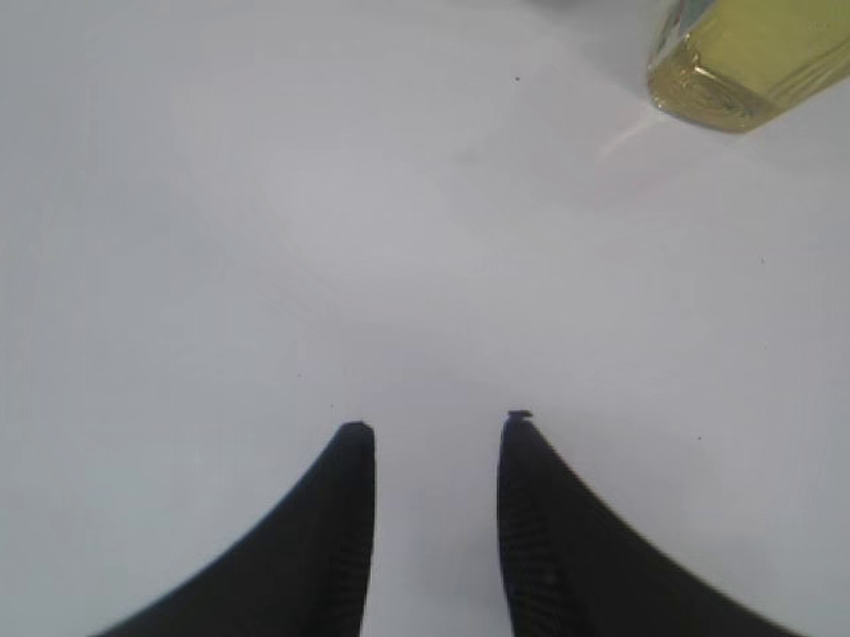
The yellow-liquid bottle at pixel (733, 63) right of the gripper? yes
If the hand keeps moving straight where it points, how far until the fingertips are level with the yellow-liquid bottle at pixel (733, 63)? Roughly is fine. It's 17 centimetres.
